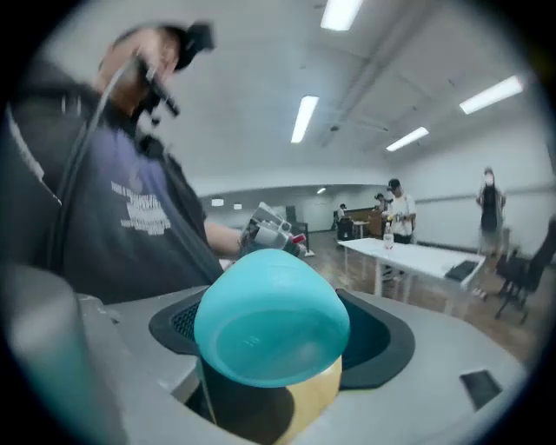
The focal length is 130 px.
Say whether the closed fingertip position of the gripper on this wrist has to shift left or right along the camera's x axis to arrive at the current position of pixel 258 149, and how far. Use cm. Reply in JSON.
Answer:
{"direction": "left", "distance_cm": 60.5}

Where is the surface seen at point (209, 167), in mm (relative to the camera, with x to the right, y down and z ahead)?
(-2309, -1902, 4060)

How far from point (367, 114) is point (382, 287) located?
153.91 inches

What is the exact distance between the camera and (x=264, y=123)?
3138 millimetres

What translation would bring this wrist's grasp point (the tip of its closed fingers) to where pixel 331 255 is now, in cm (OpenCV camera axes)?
(173.4, 98.2, 381.2)

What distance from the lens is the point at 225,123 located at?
117.22 inches

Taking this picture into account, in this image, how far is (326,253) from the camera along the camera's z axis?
4182 millimetres

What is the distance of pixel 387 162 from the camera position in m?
4.03

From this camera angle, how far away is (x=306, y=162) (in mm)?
4136

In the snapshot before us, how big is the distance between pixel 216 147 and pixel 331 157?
3.85 meters

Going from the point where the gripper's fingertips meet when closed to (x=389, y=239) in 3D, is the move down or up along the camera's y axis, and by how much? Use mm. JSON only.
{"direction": "down", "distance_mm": 110}

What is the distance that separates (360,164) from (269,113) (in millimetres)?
3531

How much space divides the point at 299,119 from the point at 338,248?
14.059 ft

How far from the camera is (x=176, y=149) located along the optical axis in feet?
11.28

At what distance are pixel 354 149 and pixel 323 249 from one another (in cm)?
387.9

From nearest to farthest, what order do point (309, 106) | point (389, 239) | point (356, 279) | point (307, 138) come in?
1. point (389, 239)
2. point (309, 106)
3. point (356, 279)
4. point (307, 138)

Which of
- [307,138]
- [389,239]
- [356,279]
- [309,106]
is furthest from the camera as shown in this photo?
[307,138]

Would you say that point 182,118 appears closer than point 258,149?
Yes

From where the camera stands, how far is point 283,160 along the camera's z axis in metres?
4.12

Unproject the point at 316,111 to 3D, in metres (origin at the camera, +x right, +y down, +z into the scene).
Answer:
(0.994, -2.764, 2.635)

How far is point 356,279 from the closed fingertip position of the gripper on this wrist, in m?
2.81

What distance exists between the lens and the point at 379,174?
13.508 feet

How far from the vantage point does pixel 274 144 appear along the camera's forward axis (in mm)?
3977

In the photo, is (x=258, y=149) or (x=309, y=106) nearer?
(x=309, y=106)

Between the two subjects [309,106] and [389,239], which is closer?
[389,239]

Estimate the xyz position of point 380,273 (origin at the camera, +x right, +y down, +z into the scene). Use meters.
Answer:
(1.129, 0.553, 1.155)

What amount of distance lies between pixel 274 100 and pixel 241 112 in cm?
89.7
